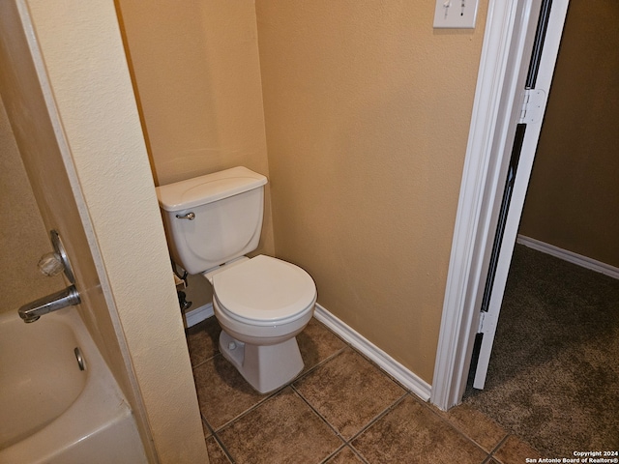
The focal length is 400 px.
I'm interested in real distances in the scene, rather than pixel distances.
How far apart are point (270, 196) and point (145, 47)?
0.87 meters

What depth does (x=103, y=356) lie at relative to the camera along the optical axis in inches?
46.4

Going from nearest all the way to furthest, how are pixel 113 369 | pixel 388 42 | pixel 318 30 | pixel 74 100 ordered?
1. pixel 74 100
2. pixel 113 369
3. pixel 388 42
4. pixel 318 30

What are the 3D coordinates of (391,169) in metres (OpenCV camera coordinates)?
(0.28, -0.22, 1.38)

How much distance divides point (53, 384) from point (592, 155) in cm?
278

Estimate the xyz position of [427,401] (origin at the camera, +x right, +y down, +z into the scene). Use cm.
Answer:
(46, 66, 156)

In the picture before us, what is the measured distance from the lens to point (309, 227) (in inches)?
74.4

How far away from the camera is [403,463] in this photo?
1338 millimetres

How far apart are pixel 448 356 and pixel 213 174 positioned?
121cm

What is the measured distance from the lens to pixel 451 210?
4.07 ft

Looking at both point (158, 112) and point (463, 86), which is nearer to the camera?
point (463, 86)

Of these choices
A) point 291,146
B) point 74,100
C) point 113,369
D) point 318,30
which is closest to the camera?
point 74,100

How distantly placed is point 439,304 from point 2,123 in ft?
5.32

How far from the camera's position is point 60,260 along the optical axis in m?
1.13

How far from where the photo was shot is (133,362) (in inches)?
31.9

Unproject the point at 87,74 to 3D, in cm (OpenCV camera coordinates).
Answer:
(-32, -23, 57)

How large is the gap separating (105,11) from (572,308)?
7.55 ft

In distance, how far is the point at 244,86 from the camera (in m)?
1.78

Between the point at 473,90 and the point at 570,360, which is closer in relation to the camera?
the point at 473,90

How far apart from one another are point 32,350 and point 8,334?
99 millimetres

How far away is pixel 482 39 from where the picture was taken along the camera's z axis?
1020mm

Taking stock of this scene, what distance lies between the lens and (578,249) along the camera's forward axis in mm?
2396

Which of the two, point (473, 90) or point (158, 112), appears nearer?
point (473, 90)
